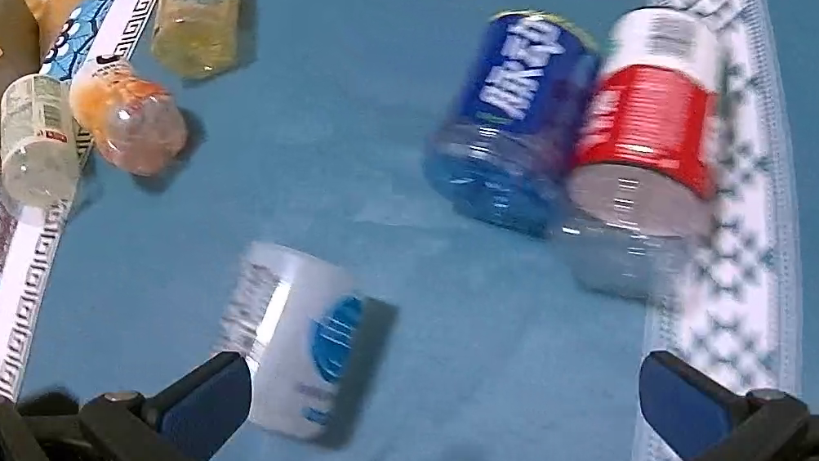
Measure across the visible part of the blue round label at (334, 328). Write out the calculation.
Physical size ≈ 3.5 cm
Edge pixels: (320, 375), (344, 297)
Apparent size = √((344 − 320)² + (375 − 297)²) = 82 px
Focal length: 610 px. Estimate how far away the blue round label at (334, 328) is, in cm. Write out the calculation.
Depth = focal length × physical size ÷ apparent size = 610 × 3.5 ÷ 82 = 26.0 cm
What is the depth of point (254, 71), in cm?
39.1
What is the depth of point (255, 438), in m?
0.29
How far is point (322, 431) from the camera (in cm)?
28.1
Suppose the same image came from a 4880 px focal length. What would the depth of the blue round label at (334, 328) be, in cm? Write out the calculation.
Depth = focal length × physical size ÷ apparent size = 4880 × 3.5 ÷ 82 = 208.3 cm
